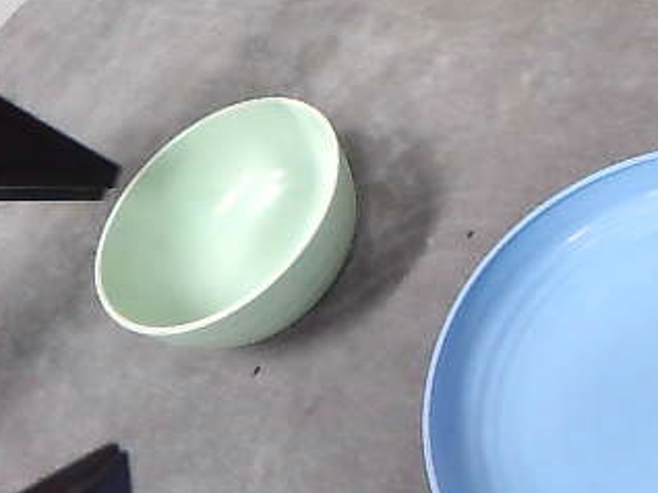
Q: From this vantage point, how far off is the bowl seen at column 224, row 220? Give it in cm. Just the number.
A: 52.3
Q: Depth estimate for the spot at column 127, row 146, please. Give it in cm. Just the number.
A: 63.2
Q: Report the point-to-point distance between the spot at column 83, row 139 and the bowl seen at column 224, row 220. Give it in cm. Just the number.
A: 18.8
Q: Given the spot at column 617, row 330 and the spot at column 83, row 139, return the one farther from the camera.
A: spot at column 83, row 139
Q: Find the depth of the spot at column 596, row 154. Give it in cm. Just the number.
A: 42.3
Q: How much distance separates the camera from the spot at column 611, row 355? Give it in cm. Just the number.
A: 35.6
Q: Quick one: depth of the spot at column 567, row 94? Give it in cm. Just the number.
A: 45.5
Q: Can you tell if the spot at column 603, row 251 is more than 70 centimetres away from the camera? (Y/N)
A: N
